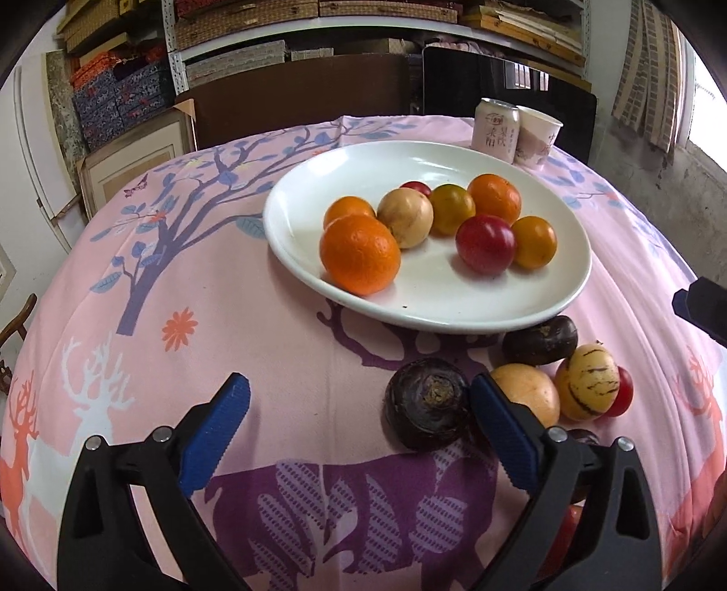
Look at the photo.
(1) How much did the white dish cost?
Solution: The photo can't tell me what the dish cost.
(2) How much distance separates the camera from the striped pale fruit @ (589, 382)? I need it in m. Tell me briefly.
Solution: Roughly 0.095 m from the viewpoint.
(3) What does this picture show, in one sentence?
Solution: It shows a gripper with blue pads over a pink patterned tablecloth, near a white dish of fruit and some loose fruit.
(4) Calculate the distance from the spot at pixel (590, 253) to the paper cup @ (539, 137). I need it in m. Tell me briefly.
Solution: Around 0.247 m.
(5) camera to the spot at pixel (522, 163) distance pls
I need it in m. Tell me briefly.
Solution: 0.321 m, roughly.
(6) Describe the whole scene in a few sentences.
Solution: A table covered with a pink cloth patterned with trees and deer holds a white oval dish of colourful round fruit, with more fruit lying on the cloth beside it. A can and a paper cup stand behind the dish, and a gripper with blue pads reaches in from the bottom. Shelves with baskets and boxes fill the background.
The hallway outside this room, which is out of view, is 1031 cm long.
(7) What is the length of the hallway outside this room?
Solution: 1031 cm
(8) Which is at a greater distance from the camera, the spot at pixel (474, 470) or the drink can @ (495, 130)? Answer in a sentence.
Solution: My answer is the drink can @ (495, 130).
